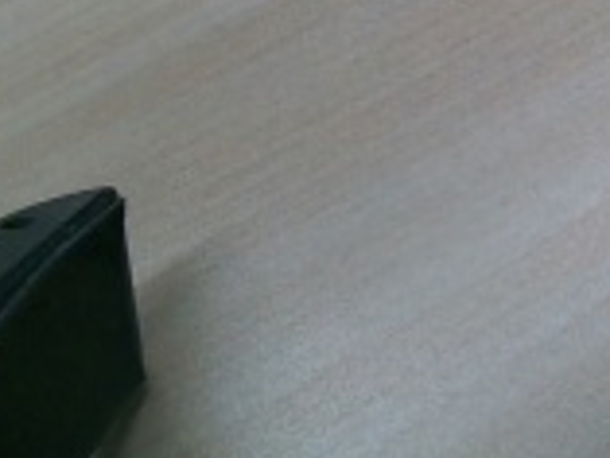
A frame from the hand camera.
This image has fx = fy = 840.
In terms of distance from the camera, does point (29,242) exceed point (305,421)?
no
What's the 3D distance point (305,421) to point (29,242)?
39 mm
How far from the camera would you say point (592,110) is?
108 mm
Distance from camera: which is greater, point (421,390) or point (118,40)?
point (118,40)
